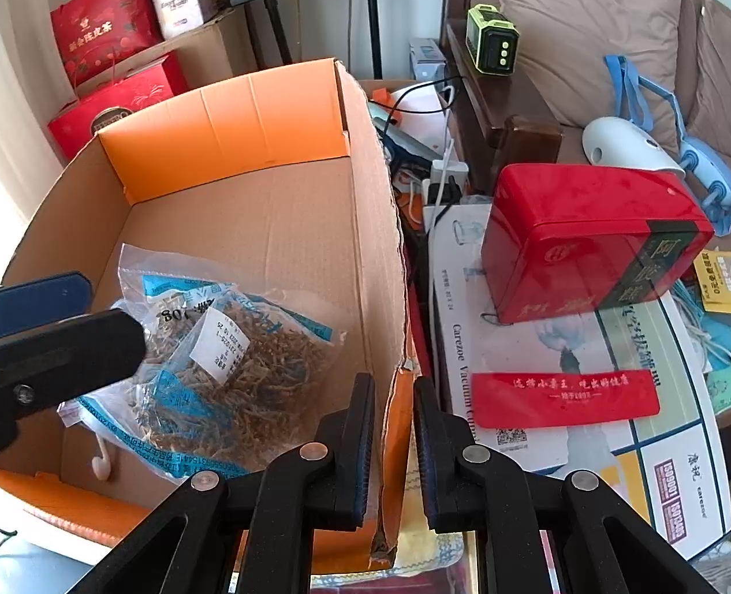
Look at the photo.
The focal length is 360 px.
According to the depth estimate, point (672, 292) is 13 inches from the camera.
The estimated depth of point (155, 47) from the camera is 19 inches.
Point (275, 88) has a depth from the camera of 9 inches.
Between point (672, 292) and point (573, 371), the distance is 10 inches.
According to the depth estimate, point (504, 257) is 10 inches from the camera.
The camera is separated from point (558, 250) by 8 inches.
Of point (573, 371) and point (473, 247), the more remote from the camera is point (473, 247).
